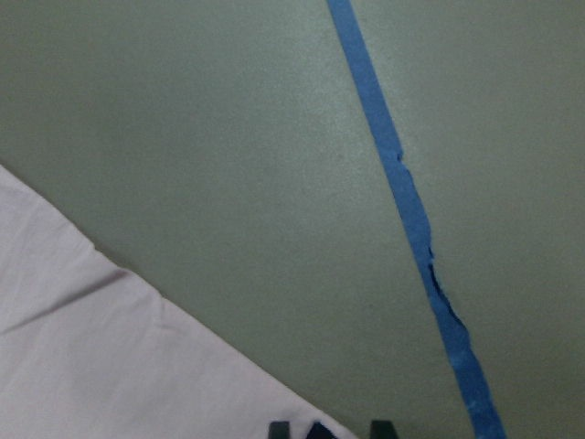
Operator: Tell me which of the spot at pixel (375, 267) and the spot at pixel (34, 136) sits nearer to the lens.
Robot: the spot at pixel (375, 267)
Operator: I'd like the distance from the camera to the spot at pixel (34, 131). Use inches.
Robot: about 7.7 inches
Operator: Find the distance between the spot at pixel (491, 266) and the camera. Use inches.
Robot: about 6.4 inches
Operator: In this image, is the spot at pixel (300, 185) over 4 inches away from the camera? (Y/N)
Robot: Y
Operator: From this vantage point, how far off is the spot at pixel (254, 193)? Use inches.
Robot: about 7.1 inches
